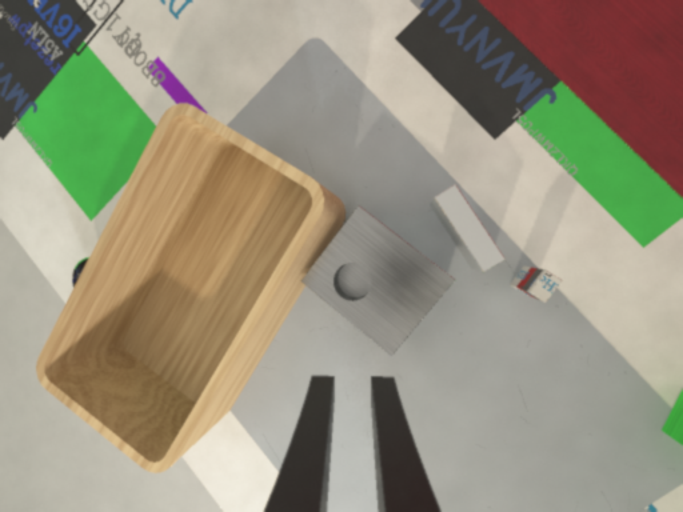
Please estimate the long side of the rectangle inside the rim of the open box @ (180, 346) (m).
0.249
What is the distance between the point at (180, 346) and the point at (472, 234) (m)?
0.305
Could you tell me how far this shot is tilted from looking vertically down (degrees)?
10
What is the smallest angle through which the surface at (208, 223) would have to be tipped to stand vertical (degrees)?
90
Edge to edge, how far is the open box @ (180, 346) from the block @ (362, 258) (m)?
0.004
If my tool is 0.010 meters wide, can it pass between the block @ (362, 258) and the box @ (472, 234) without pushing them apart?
yes
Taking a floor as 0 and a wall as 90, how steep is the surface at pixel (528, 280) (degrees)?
89
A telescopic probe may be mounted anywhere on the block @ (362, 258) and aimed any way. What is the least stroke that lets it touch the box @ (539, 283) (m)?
0.054
